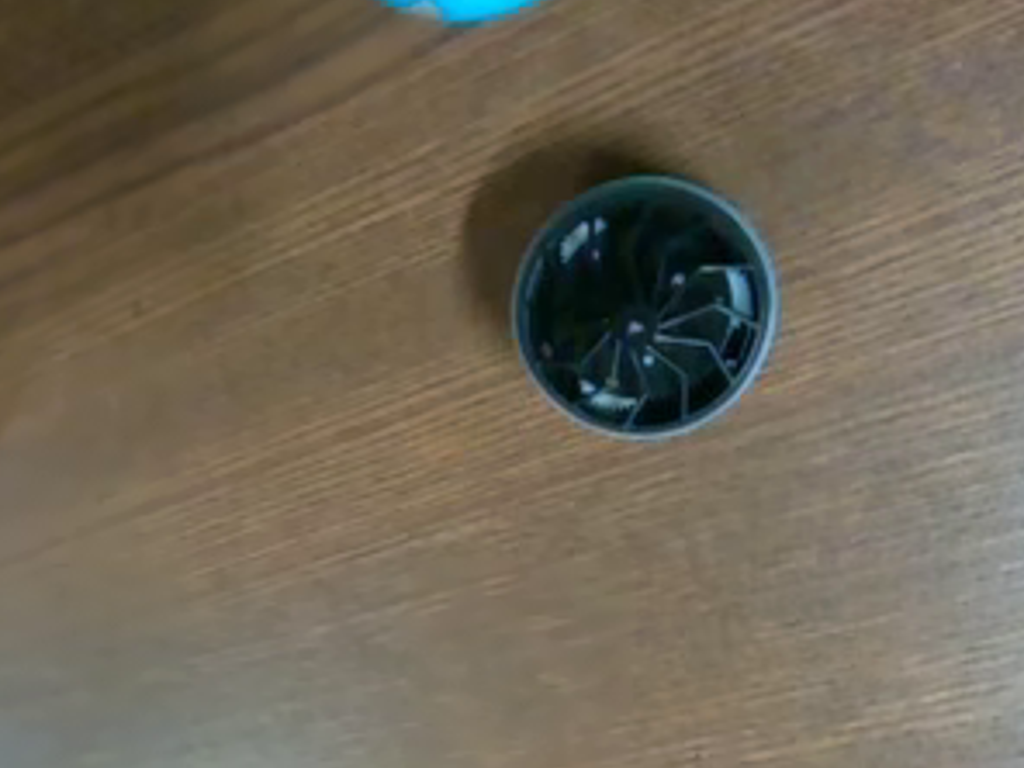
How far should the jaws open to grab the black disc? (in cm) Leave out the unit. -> 5
